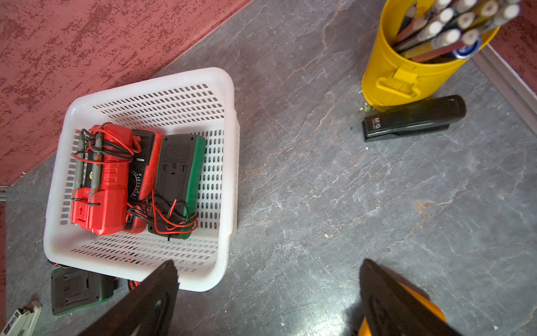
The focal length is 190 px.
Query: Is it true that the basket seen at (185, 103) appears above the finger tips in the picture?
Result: yes
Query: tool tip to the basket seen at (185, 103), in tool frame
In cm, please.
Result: 13.7 to the left, 3.2 up, 26.2 forward
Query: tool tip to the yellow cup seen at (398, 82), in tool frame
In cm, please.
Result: 14.3 to the right, 7.1 up, 15.9 forward
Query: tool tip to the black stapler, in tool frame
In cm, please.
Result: 19.2 to the right, 3.6 up, 16.4 forward
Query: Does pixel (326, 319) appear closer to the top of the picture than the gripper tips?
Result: no
